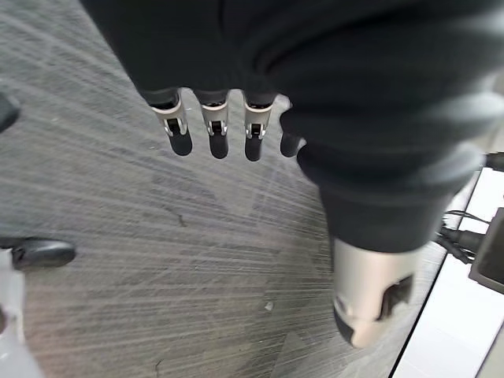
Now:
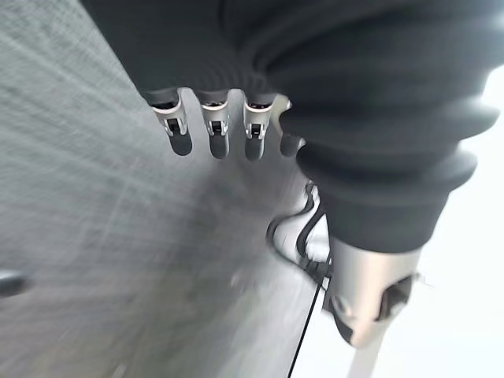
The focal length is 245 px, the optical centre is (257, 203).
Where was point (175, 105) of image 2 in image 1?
on the gripper
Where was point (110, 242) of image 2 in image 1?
[282, 199]
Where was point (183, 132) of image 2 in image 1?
on the gripper
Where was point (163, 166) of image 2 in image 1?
hidden
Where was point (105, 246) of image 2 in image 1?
[280, 201]
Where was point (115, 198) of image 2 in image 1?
[289, 164]
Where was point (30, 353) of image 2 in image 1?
[232, 271]
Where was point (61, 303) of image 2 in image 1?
[252, 239]
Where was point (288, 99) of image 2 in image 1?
on the gripper
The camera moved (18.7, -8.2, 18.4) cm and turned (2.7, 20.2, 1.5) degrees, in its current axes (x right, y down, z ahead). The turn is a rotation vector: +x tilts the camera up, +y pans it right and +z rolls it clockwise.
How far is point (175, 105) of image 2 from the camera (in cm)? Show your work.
Same point in image 1: it moves with the camera, so can't triangulate
Depth ≈ 12.9 cm
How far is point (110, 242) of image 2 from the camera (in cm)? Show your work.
Same point in image 1: (282, 199)
Lens distortion: small
Without the rotation = (282, 199) rotated by (-2.7, -20.2, -1.5) degrees = (194, 211)
Shift in x = 194 − 110 = 84 px
Pixels from centre = 194 − 257 = -63 px
Depth = (focal length × move right − pixels from centre × move ahead) / shift = (245 × 18.7 − (-63) × 18.4) / 84 = (4581.5 − (-1159.2)) / 84 = 5740.7 / 84 = 68.3 cm
